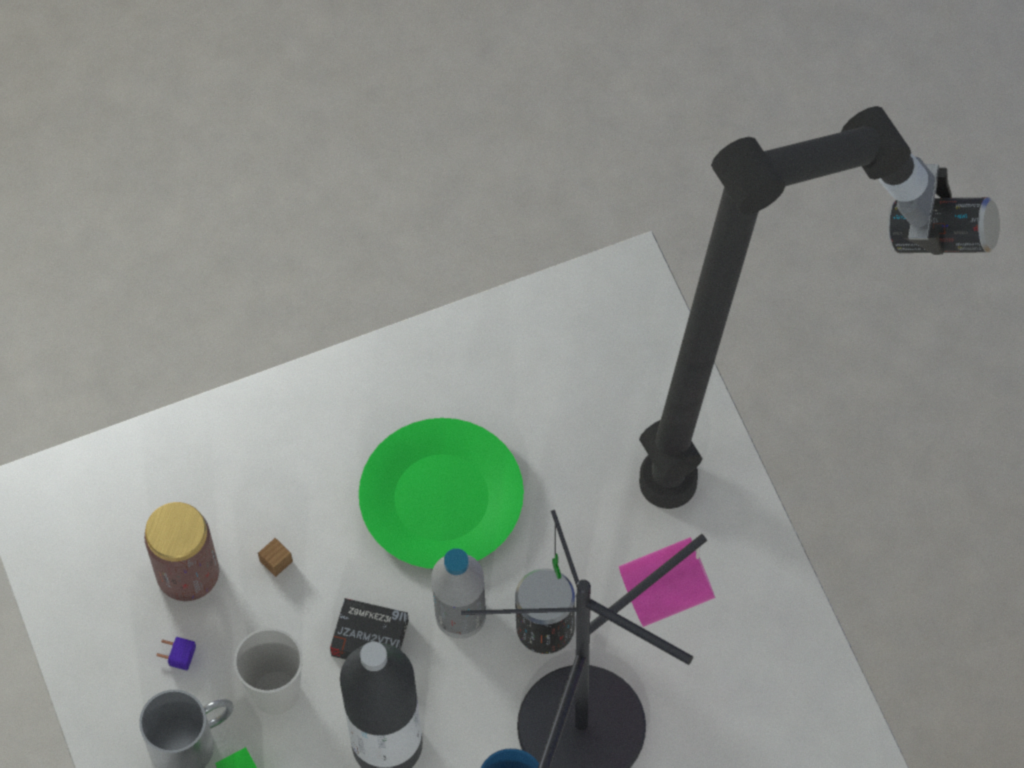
Looking through the camera, the plate @ (440, 491) is about 4.00 m away.
Measured point to point, the spot at (356, 498) and the can @ (952, 225) are 0.85 m apart.
Measured from the camera, the spot at (433, 502) is 4.00 m away.
The distance from the camera to the can @ (952, 225) is 3.71 m.
The distance between the lens and the bottle @ (381, 707) is 3.63 m.
